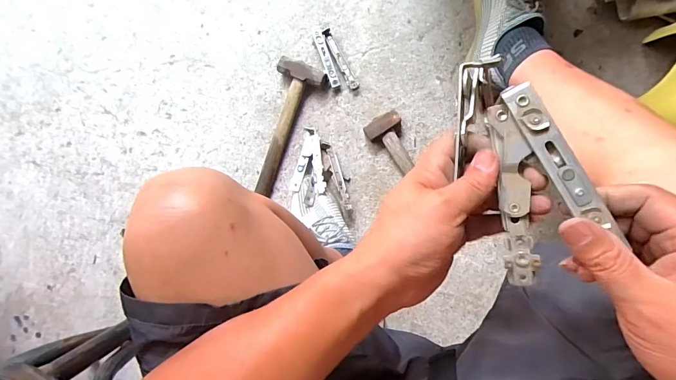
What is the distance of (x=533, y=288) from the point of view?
1.266ft

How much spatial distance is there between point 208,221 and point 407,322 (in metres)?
0.595

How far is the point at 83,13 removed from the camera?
3.059ft

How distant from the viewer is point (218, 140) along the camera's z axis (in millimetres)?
849

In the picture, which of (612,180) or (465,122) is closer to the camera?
(465,122)

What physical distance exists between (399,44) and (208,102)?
1.527ft

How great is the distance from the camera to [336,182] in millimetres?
778

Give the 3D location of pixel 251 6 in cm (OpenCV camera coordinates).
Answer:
(-20.7, -43.8, 85.6)

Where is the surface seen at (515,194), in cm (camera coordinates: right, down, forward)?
(13.1, 0.3, 26.5)

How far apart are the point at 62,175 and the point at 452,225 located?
1.002 m

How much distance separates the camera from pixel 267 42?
841 mm

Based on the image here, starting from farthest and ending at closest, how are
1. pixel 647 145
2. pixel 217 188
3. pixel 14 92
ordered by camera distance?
pixel 14 92
pixel 647 145
pixel 217 188

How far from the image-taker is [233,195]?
1.091 ft

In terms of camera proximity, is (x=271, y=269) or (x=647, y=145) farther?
(x=647, y=145)

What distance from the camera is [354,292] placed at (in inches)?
10.48

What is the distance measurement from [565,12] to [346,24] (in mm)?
461

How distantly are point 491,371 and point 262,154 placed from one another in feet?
2.087

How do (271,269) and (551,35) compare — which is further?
(551,35)

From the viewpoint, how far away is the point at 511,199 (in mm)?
266

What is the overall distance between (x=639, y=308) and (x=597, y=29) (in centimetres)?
74.8

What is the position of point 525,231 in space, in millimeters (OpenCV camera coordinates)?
(140, 31, 267)

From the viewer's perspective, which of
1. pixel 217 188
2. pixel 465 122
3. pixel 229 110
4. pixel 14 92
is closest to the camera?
pixel 465 122

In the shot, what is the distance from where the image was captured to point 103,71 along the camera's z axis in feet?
2.935
